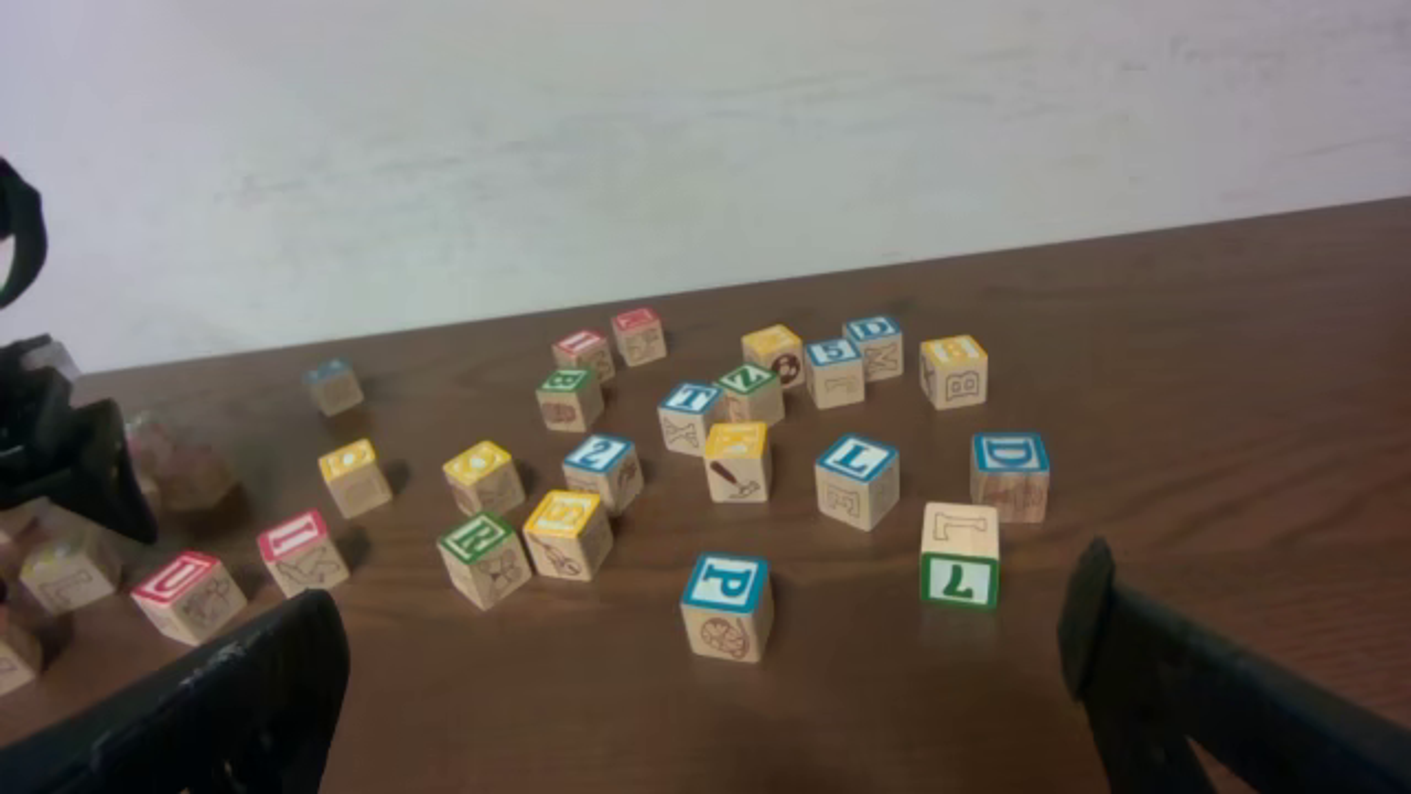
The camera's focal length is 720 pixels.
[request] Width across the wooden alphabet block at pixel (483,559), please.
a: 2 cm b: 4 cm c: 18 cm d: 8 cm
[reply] b
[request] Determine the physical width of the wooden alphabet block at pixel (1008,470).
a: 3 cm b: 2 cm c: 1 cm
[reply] a
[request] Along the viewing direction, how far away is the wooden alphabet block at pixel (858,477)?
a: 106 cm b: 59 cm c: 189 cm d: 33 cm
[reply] d
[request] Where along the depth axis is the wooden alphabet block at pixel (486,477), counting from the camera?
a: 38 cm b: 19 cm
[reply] a
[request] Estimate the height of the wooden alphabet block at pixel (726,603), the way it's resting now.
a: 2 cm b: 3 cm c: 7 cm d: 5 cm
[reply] b
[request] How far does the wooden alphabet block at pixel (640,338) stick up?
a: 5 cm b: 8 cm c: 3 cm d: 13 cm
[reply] c
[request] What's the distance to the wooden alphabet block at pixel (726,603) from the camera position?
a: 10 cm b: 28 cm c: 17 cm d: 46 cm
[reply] b
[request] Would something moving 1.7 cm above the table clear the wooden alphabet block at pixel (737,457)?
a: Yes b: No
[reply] b
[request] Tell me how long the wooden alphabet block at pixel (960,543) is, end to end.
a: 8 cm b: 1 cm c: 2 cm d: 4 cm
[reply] d
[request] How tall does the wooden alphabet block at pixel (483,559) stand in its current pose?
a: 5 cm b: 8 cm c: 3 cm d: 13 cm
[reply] c
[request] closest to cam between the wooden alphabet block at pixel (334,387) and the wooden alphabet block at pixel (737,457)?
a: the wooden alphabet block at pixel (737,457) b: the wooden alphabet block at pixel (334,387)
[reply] a
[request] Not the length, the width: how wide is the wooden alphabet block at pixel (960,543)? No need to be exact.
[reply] 3 cm
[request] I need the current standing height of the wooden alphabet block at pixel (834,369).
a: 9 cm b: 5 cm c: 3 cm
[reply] c
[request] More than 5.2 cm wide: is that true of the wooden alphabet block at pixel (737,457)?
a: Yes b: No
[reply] b
